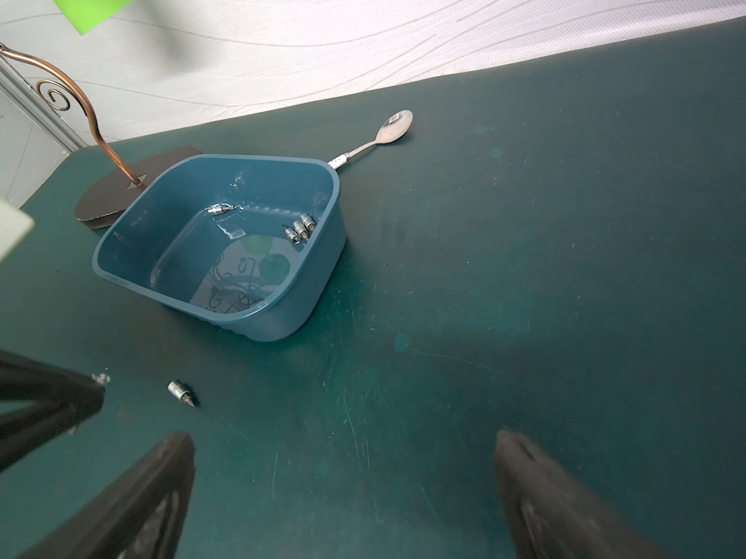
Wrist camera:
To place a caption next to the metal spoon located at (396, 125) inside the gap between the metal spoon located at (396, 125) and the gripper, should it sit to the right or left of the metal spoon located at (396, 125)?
left
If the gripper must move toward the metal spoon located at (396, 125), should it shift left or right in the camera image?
right
